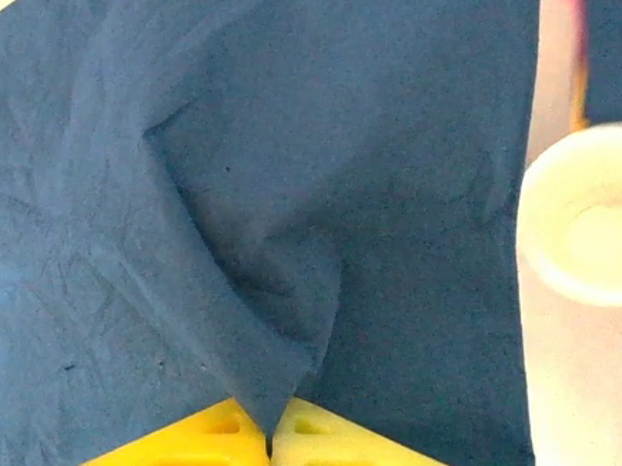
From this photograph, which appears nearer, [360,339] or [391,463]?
[391,463]

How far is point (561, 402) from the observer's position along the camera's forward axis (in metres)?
0.434

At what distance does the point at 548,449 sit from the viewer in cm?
43.1

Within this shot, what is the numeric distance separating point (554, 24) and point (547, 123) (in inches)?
3.49

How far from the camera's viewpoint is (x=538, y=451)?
0.434m

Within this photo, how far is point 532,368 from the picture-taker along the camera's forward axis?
1.471 feet

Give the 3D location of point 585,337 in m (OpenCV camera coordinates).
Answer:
(0.203, 0.077, 0.436)

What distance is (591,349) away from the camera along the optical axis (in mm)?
432

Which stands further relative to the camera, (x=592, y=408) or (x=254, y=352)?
(x=592, y=408)

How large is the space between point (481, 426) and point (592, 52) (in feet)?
1.267

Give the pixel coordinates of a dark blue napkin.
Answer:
(236,167)

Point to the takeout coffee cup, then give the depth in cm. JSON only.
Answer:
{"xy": [614, 231], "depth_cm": 39.1}

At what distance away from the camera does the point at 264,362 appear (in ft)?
0.286

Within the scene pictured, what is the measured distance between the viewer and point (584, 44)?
41.9cm

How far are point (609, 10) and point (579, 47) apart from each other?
2.9 cm

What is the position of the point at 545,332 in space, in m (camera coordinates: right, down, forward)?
(0.180, 0.077, 0.449)

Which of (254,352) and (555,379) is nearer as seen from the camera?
(254,352)

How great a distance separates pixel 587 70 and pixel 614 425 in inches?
9.94

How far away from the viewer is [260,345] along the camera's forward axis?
3.49 inches
